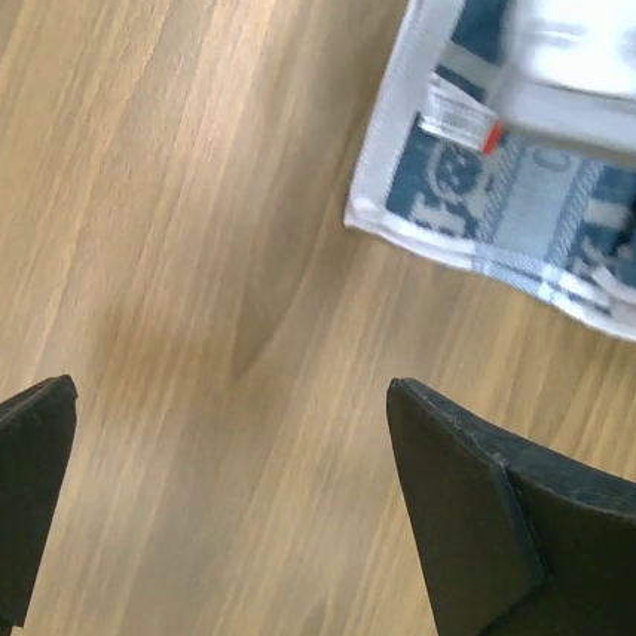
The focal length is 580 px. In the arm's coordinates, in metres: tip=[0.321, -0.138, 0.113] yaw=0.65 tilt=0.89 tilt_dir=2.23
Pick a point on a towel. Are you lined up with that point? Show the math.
Towel: pixel (621, 248)
Spot straight below the gripper: (242, 363)
Error right in the image ≈ 0.157 m
Error up in the image ≈ 0.046 m
Image right, in the arm's axes = (cos(yaw), sin(yaw)) = (cos(0.65), sin(0.65)) = (0.796, 0.605)
Image up, in the arm's axes = (-sin(yaw), cos(yaw)) = (-0.605, 0.796)
Move = error right × image right + error up × image up = 0.157 × (0.796, 0.605) + 0.046 × (-0.605, 0.796) = (0.097, 0.132) m
Goal = tip + move = (0.321, -0.138) + (0.097, 0.132) = (0.418, -0.006) m
Distance to move = √(0.097² + 0.132²) = 0.164 m
Lined up (within 0.02 m)? 0.164 ≥ 0.02, so no
